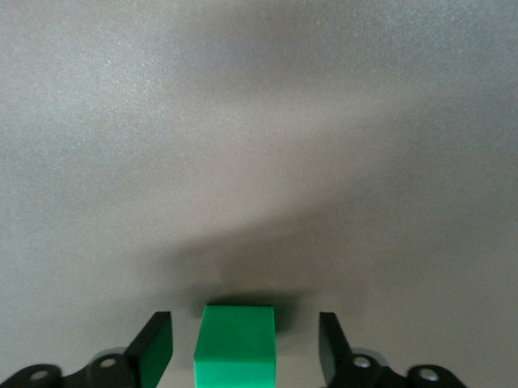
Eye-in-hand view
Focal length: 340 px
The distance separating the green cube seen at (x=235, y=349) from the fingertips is 0.7 inches.
